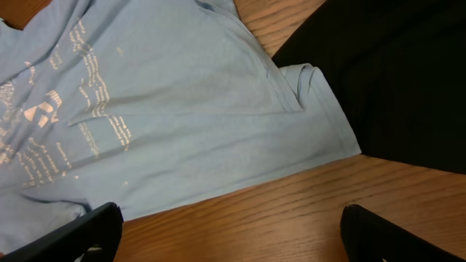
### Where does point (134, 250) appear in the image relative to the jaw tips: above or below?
In the image, point (134, 250) is below the jaw tips.

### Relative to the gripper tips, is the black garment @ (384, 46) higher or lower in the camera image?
The black garment @ (384, 46) is higher in the camera image.

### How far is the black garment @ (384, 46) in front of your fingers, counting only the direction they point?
6.2 in.

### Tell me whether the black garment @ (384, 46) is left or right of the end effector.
Right, I think.

